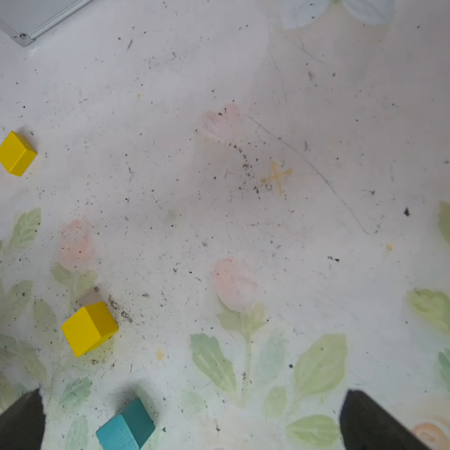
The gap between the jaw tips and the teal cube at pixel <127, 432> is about 7 inches.
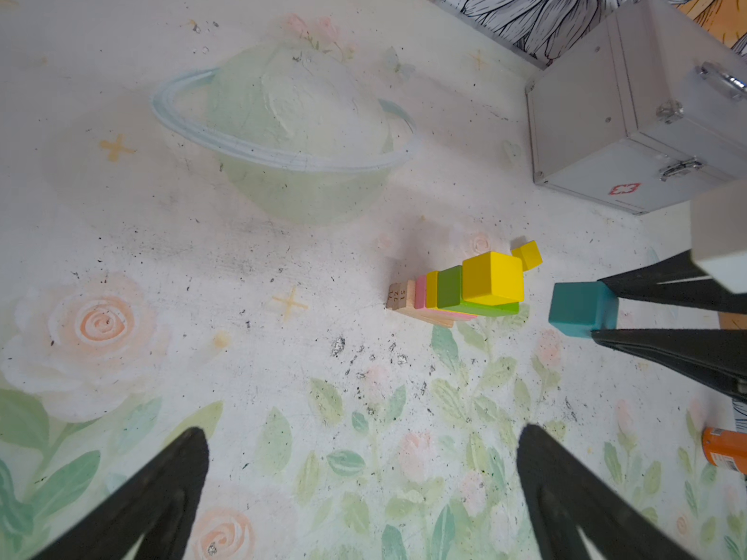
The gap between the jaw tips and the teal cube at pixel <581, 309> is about 8 inches.
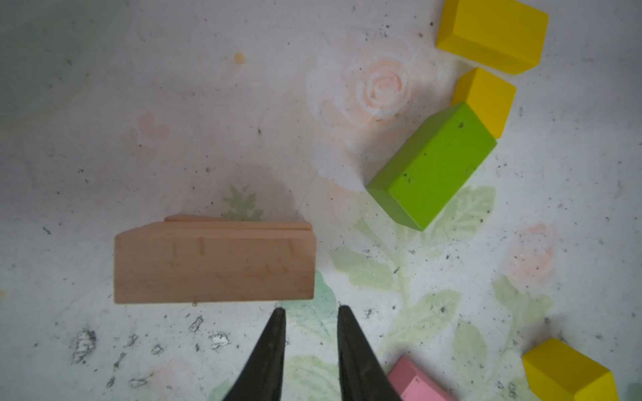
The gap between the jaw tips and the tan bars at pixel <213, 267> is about 2 inches.
